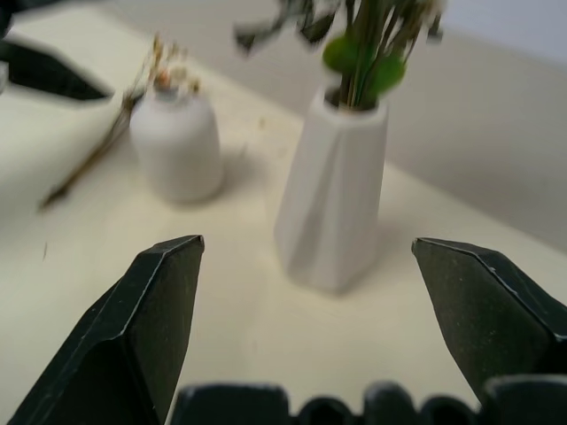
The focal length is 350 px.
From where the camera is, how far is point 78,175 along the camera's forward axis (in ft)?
1.131

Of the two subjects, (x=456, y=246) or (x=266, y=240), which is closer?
(x=456, y=246)

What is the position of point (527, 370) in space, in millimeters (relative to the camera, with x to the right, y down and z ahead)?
(44, 28, 61)

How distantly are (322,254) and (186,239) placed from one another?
0.536ft

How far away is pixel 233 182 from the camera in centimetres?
35.0

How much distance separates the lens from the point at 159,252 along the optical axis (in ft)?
0.248

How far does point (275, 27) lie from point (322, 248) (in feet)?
0.453

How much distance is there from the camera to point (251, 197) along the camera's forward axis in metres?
0.338

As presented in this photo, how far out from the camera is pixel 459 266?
0.264ft

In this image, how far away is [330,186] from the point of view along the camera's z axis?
20.6 centimetres

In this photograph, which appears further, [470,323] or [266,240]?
[266,240]

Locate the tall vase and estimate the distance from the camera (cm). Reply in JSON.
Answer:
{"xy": [332, 199], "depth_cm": 21.1}

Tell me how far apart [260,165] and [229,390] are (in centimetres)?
32.7

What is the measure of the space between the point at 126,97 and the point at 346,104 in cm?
32.6

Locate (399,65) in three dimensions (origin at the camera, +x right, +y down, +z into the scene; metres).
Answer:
(0.062, -0.076, 0.181)

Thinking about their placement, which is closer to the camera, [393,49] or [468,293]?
[468,293]

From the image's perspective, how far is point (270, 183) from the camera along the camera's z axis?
0.352 metres

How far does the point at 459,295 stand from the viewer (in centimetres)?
8.1
